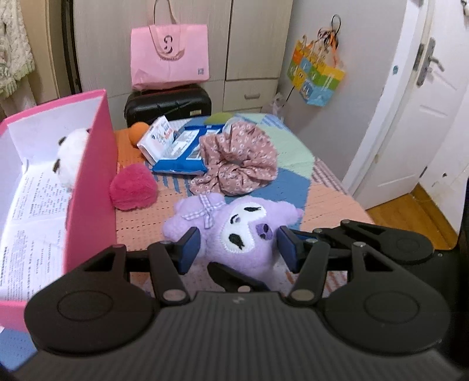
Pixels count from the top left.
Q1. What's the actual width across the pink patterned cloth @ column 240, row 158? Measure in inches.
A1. 3.8 inches

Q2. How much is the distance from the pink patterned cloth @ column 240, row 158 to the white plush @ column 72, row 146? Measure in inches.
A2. 8.8 inches

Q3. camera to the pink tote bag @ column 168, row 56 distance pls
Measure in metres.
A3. 0.741 metres

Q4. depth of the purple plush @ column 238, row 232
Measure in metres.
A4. 0.155 metres

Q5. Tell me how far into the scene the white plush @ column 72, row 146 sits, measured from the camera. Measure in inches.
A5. 8.8 inches

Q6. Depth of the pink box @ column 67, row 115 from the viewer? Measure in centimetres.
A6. 24.9 centimetres

